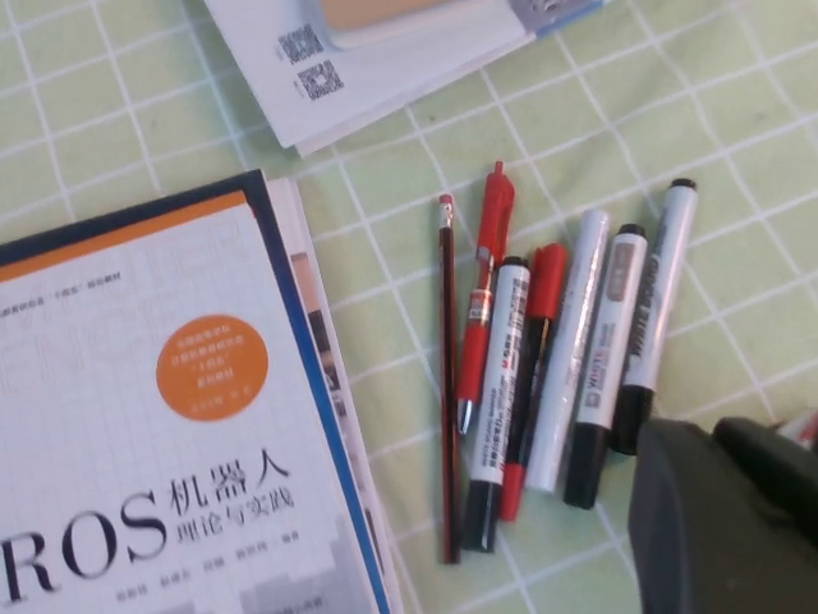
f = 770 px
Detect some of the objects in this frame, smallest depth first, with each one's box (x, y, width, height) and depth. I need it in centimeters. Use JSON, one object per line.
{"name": "book", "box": [0, 171, 401, 443], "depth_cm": 34.4}
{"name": "white whiteboard marker", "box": [564, 224, 84, 285], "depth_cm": 36.6}
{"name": "white whiteboard marker", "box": [525, 210, 85, 282], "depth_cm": 36.7}
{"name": "white whiteboard marker", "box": [461, 257, 69, 296], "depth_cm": 37.5}
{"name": "white whiteboard marker", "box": [610, 179, 88, 276], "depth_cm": 38.3}
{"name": "red and black marker", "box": [500, 243, 67, 279], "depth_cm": 38.9}
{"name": "pencil", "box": [438, 194, 22, 370], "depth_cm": 40.0}
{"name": "red pen", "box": [456, 161, 59, 274], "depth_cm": 40.2}
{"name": "white paper booklet", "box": [267, 178, 136, 436], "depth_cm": 41.4}
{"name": "book", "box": [206, 0, 405, 155], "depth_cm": 41.7}

